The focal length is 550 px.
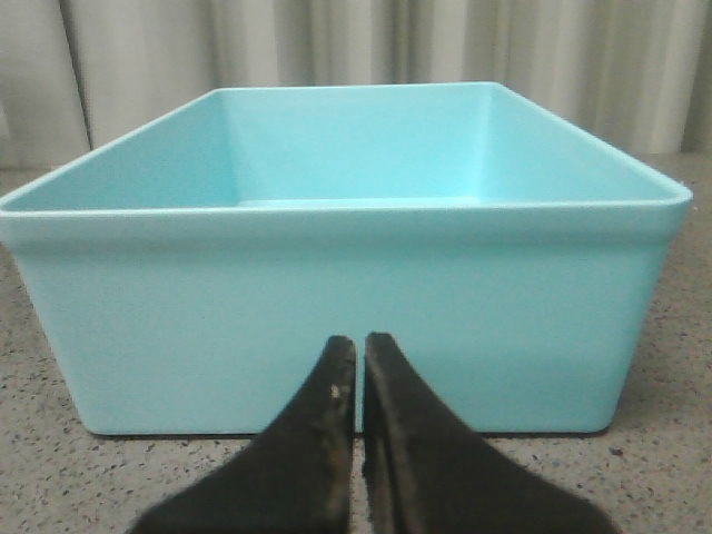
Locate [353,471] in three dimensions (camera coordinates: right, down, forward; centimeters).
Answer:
(0.0, 2.5, 6.2)

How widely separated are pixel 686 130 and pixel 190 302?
644 mm

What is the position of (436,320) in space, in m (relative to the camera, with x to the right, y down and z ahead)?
(0.029, 0.028, 0.198)

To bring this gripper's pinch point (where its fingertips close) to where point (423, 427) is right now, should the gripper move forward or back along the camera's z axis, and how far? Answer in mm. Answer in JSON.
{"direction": "back", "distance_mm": 41}

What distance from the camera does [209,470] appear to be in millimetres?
216

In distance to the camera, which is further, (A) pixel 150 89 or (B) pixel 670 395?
(A) pixel 150 89

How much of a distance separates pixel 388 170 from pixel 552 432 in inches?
11.60

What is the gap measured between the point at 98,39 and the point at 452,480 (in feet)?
2.09

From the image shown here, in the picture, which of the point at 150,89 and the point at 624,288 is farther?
the point at 150,89

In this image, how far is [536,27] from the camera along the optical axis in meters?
0.60

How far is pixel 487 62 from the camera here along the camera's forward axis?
0.63 m

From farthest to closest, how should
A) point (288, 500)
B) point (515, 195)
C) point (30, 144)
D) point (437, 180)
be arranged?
point (30, 144) → point (437, 180) → point (515, 195) → point (288, 500)

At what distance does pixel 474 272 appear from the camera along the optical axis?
188 millimetres

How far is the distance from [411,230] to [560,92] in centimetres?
50.9

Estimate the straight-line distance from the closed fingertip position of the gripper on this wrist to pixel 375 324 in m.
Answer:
0.08

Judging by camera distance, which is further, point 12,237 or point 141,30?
point 141,30

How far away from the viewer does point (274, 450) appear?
6.7 centimetres

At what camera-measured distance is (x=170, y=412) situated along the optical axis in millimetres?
222

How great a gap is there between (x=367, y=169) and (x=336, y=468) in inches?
16.76

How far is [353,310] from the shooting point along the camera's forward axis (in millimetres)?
197

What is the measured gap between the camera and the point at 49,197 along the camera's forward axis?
0.704 feet

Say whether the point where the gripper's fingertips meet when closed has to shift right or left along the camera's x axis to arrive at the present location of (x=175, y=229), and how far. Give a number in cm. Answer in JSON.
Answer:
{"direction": "left", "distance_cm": 6.0}

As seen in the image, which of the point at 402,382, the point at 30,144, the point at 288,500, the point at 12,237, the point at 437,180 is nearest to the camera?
the point at 288,500

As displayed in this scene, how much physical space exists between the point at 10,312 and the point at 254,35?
0.38 meters

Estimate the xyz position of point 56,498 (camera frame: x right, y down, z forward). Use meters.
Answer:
(-0.112, 0.094, 0.206)

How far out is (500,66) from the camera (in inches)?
24.93

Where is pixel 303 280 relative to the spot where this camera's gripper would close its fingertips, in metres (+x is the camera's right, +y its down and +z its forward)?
(-0.018, -0.020, 0.075)
